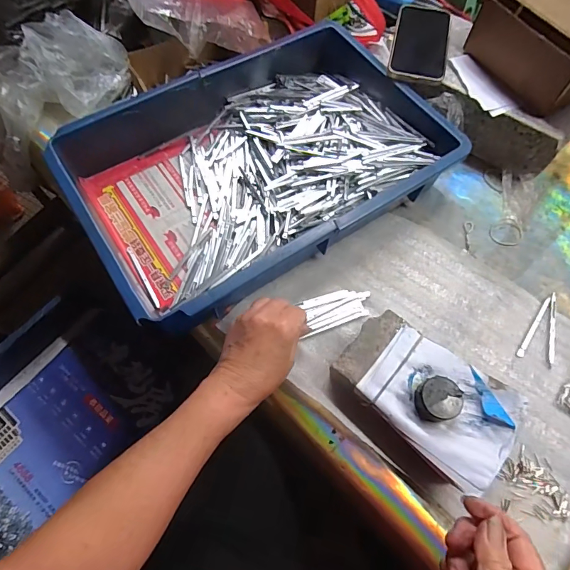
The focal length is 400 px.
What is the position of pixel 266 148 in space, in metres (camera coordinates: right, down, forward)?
(-0.024, -0.185, 0.535)

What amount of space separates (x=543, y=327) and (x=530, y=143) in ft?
0.757

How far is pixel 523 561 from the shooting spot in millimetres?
266

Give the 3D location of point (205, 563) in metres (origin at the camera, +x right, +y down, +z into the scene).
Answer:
(-0.074, 0.258, 0.367)

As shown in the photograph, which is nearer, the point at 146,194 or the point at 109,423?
the point at 146,194

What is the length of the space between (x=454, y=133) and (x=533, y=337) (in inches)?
10.05

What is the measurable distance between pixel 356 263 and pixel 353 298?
0.162 feet

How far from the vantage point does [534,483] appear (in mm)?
386

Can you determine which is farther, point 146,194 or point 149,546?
point 146,194

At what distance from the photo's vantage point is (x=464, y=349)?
441mm

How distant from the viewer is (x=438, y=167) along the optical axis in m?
0.452

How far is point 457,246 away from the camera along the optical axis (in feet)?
1.630

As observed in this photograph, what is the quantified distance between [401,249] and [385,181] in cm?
8.6

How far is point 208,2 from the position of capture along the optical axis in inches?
21.00

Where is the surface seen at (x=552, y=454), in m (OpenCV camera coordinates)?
(0.267, 0.169, 0.396)

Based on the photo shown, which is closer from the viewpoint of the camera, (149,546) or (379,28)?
(149,546)

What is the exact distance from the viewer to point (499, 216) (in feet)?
1.684

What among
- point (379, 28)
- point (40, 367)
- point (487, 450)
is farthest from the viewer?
point (40, 367)

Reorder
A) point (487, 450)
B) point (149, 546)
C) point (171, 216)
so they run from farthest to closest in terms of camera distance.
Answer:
1. point (171, 216)
2. point (487, 450)
3. point (149, 546)

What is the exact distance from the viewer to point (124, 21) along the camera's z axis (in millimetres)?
597

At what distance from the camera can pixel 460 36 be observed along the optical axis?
542 millimetres

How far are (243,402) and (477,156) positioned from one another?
1.497ft

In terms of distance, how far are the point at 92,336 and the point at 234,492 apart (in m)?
0.435
